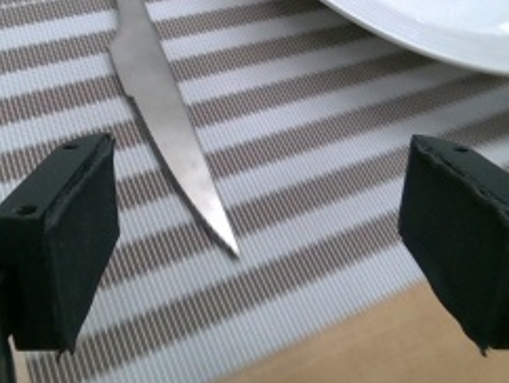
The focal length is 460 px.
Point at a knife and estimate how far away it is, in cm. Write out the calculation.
Position in the image: (139, 62)
Edge pixels: (131, 99), (176, 82)
Span in pixels = √((176 - 131)² + (99 - 82)²) = 48 px
True span ≈ 1.9 cm
Distance = focal length · true span / span in pixels = 460 · 1.9 / 48 = 18.2 cm
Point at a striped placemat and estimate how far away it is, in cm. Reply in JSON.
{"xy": [314, 97], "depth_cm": 19.1}
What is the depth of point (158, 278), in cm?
14.4
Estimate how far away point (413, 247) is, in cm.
10.2
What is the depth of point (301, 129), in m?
0.182
